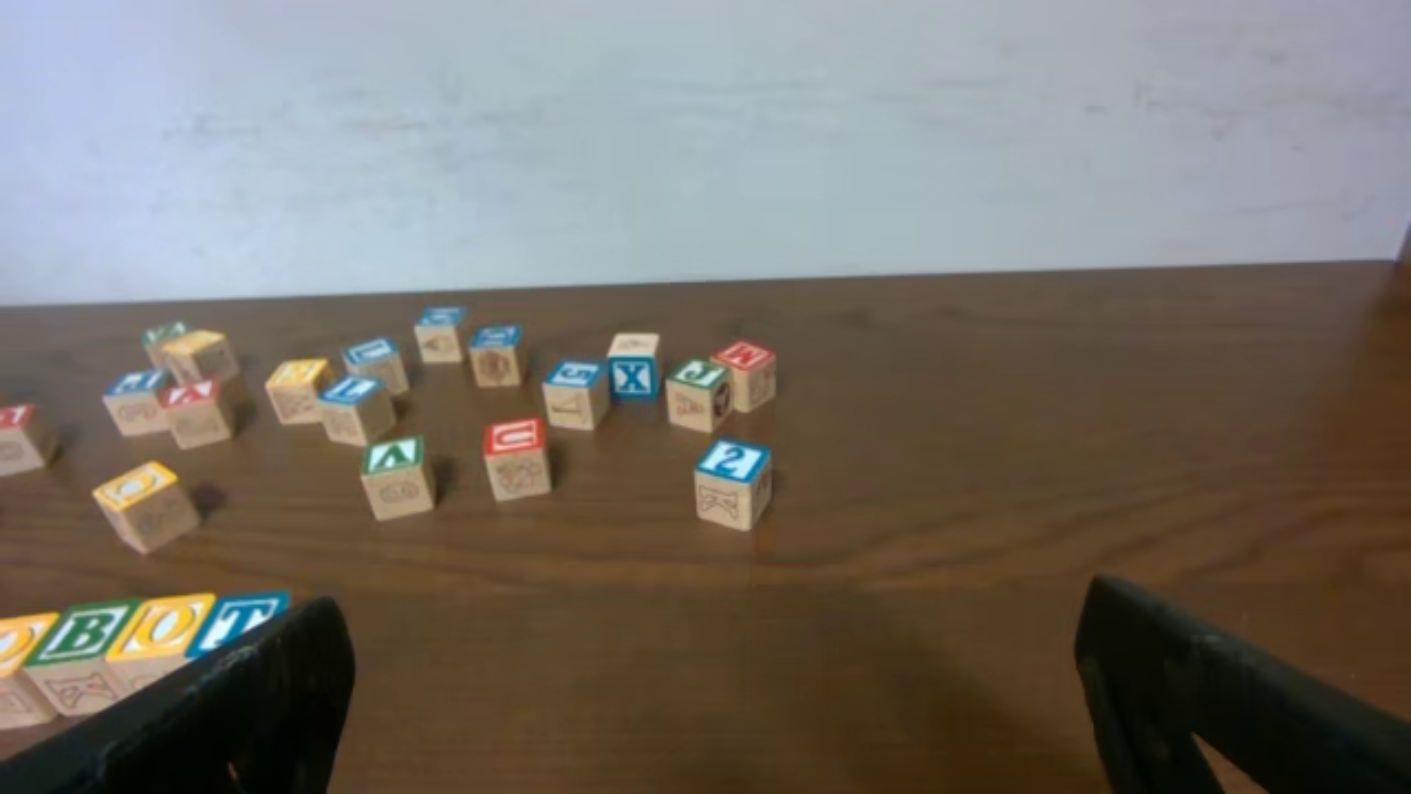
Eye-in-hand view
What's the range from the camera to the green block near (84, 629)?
Roughly 27.8 cm.
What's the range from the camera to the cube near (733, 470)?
Roughly 34.4 cm.
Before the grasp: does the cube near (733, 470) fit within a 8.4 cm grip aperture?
Yep.
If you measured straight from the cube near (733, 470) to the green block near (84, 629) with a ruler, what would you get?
Roughly 27.1 cm.
